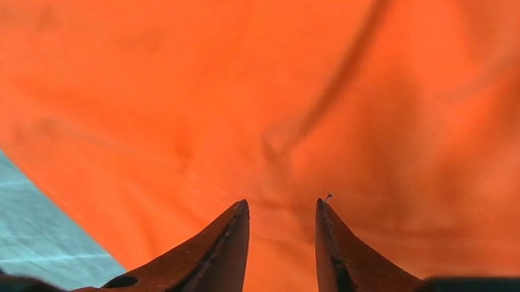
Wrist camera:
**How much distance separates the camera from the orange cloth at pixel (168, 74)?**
17.3 cm

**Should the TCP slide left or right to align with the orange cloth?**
left

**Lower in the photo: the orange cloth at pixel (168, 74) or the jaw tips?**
the jaw tips

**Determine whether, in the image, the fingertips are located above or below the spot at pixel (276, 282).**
above

